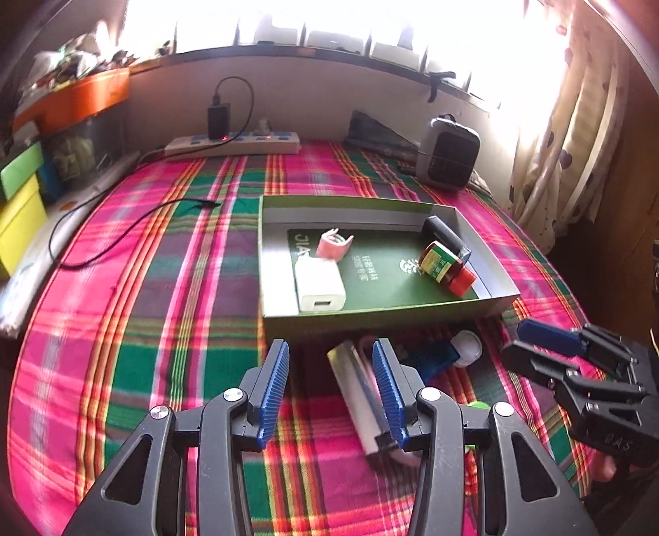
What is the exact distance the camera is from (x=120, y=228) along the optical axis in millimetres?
223

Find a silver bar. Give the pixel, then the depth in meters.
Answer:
[358,396], 0.138 meters

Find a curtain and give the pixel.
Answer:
(577, 144)

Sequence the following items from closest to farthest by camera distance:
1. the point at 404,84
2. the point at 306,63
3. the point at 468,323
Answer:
the point at 468,323 → the point at 306,63 → the point at 404,84

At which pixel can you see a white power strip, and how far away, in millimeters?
[232,144], 380 millimeters

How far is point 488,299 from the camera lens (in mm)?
188

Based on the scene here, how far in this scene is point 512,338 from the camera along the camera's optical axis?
0.677ft

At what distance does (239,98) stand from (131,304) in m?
0.46

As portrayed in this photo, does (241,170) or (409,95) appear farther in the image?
(409,95)

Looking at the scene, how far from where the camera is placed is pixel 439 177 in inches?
16.02

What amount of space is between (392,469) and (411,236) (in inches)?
9.54

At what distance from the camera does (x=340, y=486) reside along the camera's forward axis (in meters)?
0.11

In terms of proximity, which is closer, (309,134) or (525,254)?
(525,254)

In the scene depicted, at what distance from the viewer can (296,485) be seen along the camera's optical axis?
0.11 metres

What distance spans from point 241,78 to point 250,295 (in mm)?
478

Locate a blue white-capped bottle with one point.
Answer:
(446, 354)

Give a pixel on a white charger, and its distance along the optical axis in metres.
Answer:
(319, 286), 0.184 metres

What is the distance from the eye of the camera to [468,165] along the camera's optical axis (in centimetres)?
38.7

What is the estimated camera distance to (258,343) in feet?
0.56

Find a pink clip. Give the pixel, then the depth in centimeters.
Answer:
(333,243), 21.0 centimeters

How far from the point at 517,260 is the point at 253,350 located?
383 millimetres

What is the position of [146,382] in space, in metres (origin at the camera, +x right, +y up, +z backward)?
(-0.125, -0.069, -0.130)

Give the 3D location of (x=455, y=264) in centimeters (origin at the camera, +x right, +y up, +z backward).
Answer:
(11.8, 1.5, -21.6)
